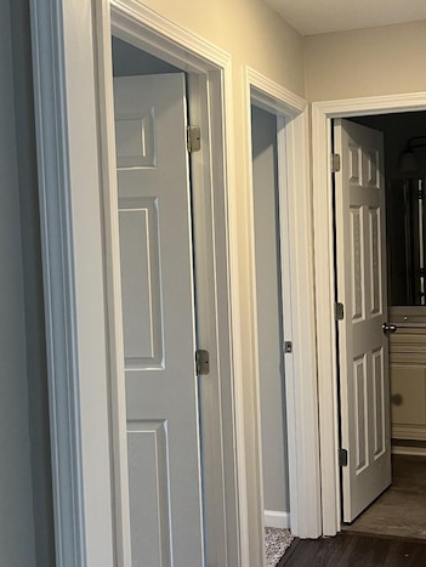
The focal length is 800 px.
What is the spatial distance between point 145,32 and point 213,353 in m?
1.14

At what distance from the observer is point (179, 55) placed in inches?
97.1

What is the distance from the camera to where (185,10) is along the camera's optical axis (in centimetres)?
245

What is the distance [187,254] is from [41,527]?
1265 mm

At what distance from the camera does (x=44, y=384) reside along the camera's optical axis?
5.41ft

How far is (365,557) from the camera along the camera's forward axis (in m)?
3.72

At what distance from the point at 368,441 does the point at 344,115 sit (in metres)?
1.73

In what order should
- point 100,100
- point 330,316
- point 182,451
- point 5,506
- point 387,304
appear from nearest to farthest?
1. point 5,506
2. point 100,100
3. point 182,451
4. point 330,316
5. point 387,304

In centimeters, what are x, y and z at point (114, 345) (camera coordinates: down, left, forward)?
(15, 25, 199)

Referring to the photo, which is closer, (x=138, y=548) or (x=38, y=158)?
(x=38, y=158)

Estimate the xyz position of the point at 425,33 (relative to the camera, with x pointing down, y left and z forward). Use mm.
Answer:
(-1160, -985, 3694)

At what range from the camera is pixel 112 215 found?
2.03 metres

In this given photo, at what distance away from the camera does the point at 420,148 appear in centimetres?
535

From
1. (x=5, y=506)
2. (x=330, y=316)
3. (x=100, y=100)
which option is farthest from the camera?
(x=330, y=316)

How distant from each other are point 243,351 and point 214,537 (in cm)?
67

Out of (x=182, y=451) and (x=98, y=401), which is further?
(x=182, y=451)

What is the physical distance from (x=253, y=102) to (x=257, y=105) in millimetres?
24

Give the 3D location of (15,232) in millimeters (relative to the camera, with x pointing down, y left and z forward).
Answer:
(-105, 406, 1632)

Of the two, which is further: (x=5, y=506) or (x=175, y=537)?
(x=175, y=537)

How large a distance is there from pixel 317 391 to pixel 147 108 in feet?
6.02

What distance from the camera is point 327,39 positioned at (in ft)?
12.6

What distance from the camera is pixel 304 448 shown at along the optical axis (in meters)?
3.94

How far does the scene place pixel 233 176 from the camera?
283cm
